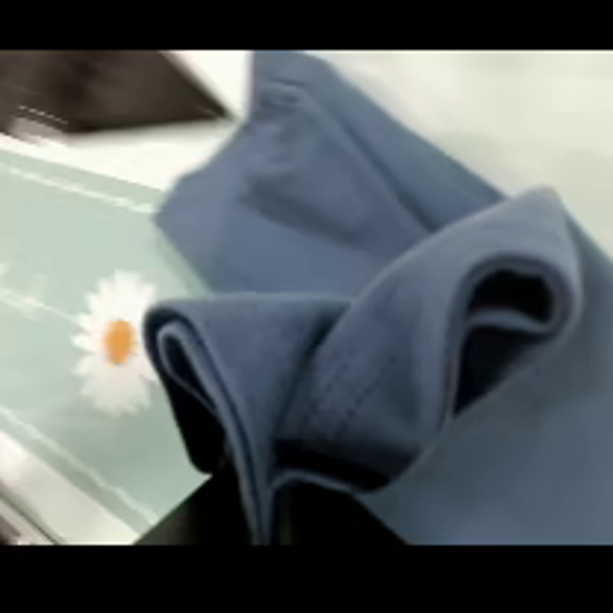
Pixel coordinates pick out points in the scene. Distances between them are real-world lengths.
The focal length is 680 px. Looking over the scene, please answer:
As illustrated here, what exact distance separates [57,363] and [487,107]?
426 mm

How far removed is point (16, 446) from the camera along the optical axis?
631mm

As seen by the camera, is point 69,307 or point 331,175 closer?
point 331,175

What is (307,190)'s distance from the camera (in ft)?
1.44

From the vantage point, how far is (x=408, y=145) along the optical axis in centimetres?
42.4

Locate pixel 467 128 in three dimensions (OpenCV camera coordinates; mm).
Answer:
(96, -107, 418)

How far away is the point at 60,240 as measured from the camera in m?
0.62

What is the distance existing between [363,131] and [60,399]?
0.37 meters

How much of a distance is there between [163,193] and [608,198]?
0.33 metres

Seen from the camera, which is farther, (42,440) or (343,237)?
(42,440)

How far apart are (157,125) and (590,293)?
0.37 metres

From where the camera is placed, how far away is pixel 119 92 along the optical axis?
592mm

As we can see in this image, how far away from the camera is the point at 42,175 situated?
649mm

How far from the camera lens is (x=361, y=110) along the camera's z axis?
17.43 inches

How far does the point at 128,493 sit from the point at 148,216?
9.03 inches

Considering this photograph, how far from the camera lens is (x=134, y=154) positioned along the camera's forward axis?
577 mm

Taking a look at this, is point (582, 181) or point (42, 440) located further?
point (42, 440)

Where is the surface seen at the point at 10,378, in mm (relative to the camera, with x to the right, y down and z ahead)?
(-293, 71, 648)

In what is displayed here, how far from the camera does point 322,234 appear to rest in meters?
0.43

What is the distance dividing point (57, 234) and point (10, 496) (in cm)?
25.6

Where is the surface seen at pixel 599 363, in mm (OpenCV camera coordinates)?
(144, 29, 345)
